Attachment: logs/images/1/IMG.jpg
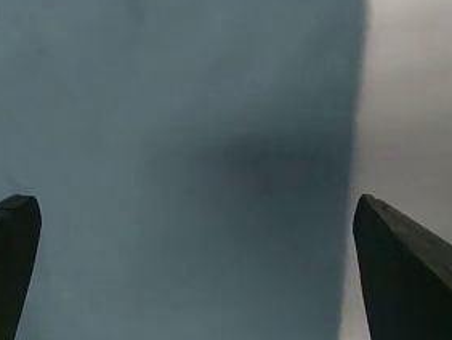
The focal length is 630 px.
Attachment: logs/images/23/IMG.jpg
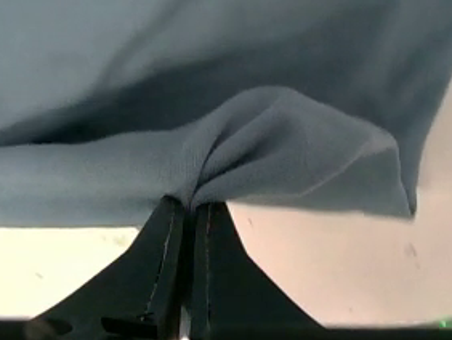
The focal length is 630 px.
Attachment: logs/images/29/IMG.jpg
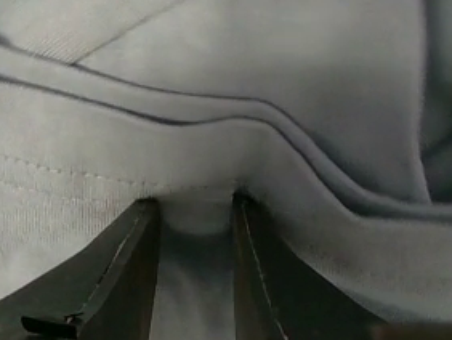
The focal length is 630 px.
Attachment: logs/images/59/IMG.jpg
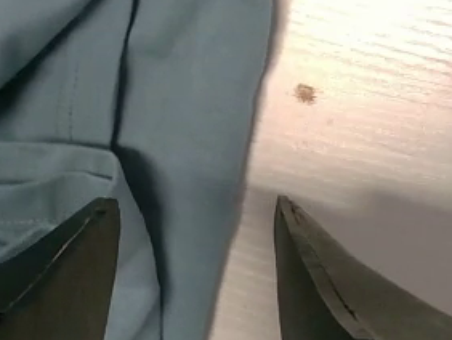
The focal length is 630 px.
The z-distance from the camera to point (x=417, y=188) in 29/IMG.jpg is 13.0 centimeters.
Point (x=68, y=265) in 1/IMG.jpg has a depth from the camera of 25.9 centimeters.
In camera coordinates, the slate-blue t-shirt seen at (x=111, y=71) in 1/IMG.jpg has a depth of 22.3 centimeters.
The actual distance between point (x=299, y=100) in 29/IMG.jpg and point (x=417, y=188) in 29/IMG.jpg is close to 3.1 centimeters.
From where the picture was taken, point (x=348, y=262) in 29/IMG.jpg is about 13.6 centimeters away.
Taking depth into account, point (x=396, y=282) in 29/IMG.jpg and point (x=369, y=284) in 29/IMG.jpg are 0.6 centimeters apart.
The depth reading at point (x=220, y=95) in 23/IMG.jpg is 24.4 centimeters.
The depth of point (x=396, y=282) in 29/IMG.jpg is 13.6 centimeters.
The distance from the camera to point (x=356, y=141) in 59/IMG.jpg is 18.2 centimeters.
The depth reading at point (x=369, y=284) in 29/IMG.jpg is 13.7 centimeters.
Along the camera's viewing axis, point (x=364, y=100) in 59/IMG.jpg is 17.9 centimeters out.
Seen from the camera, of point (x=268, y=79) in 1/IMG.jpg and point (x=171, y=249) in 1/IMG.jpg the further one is point (x=171, y=249) in 1/IMG.jpg.
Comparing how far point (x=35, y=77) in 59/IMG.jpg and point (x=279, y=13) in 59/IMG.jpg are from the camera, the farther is point (x=35, y=77) in 59/IMG.jpg.
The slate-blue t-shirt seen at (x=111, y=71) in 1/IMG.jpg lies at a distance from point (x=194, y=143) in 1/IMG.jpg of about 3.9 centimeters.
